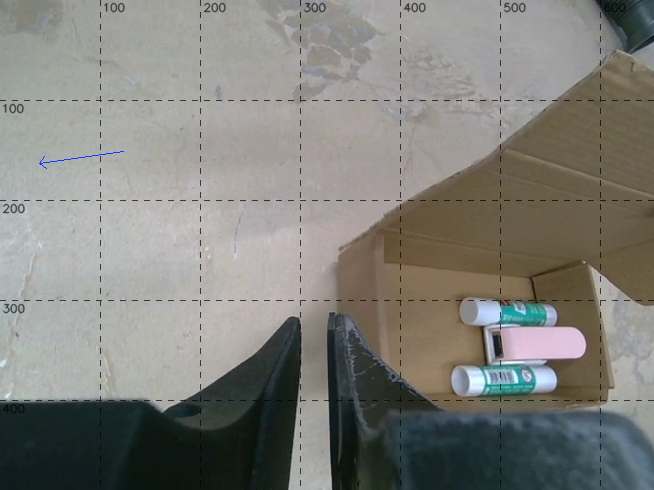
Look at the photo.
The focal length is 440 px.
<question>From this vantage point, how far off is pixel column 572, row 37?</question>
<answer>Roughly 49.5 centimeters</answer>
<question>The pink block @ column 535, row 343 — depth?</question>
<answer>Roughly 29.1 centimeters</answer>
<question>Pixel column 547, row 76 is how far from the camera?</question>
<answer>Roughly 45.0 centimeters</answer>
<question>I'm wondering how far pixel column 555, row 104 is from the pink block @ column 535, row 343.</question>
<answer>Roughly 19.5 centimeters</answer>
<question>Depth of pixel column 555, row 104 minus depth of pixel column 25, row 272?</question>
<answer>Roughly -7.7 centimeters</answer>
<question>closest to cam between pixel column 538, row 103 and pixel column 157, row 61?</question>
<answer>Pixel column 157, row 61</answer>
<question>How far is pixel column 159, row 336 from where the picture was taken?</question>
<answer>Roughly 23.8 centimeters</answer>
